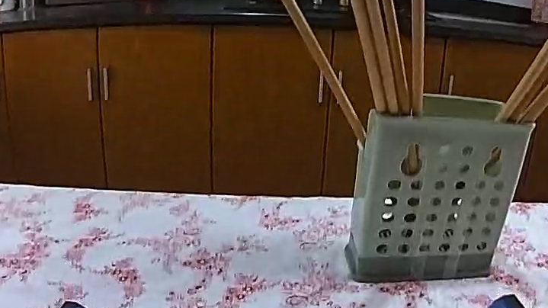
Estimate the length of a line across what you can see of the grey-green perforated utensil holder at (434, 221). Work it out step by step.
Physical size ≈ 15.6 cm
Opposite edges: (426, 279), (452, 96)
Apparent size = sqrt((452 - 426)^2 + (279 - 96)^2) = 185 px
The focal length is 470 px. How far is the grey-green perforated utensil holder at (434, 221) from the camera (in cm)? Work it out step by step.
Depth = focal length * physical size / apparent size = 470 * 15.6 / 185 = 39.6 cm
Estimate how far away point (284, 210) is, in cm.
47.6
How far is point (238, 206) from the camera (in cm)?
47.7
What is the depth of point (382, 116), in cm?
32.0
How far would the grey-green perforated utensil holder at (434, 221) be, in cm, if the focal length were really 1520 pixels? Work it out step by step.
Depth = focal length * physical size / apparent size = 1520 * 15.6 / 185 = 128.2 cm
